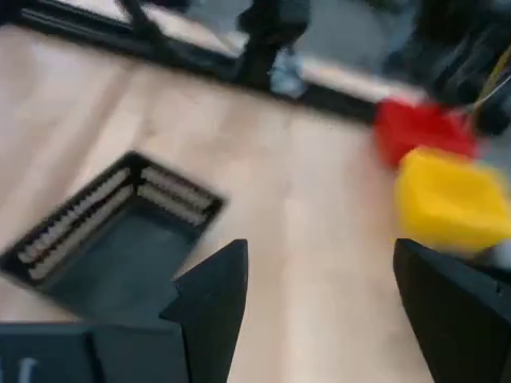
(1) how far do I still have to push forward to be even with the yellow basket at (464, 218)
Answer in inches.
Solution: Roughly 11.5 in
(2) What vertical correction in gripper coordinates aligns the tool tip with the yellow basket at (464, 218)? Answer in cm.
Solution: 12.4 cm down
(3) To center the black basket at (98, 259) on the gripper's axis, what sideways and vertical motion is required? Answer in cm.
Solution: 18.4 cm left / 11.0 cm down
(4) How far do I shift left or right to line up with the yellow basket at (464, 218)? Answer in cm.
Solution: 20.7 cm right
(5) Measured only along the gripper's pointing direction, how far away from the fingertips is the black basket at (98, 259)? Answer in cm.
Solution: Roughly 17.4 cm
